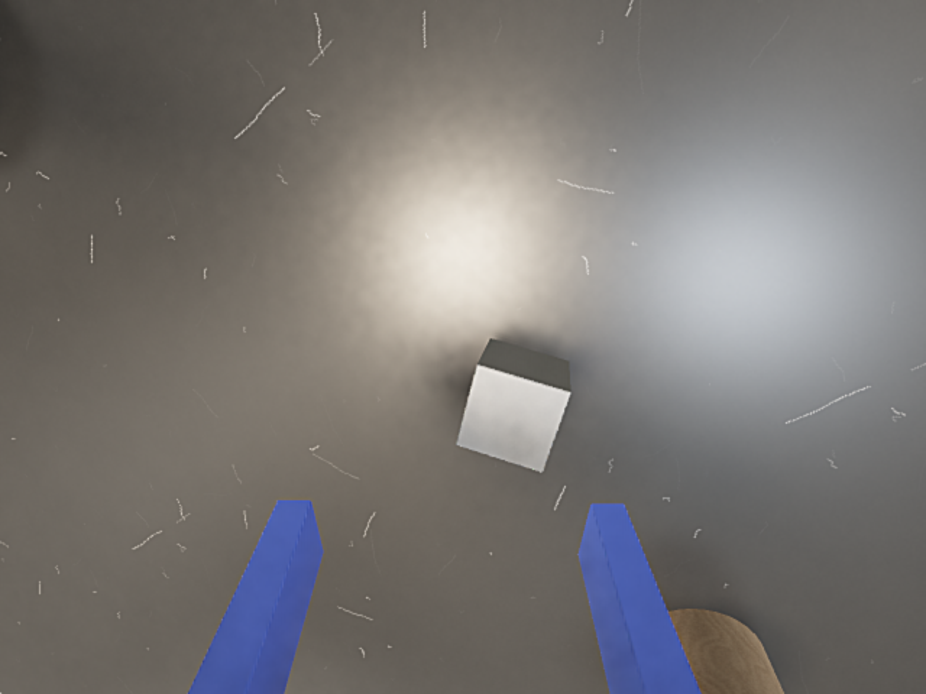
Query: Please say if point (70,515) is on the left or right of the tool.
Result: left
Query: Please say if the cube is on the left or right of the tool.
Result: right
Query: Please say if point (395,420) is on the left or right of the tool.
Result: left
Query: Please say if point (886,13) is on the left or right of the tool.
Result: right
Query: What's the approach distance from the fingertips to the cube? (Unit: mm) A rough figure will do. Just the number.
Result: 41
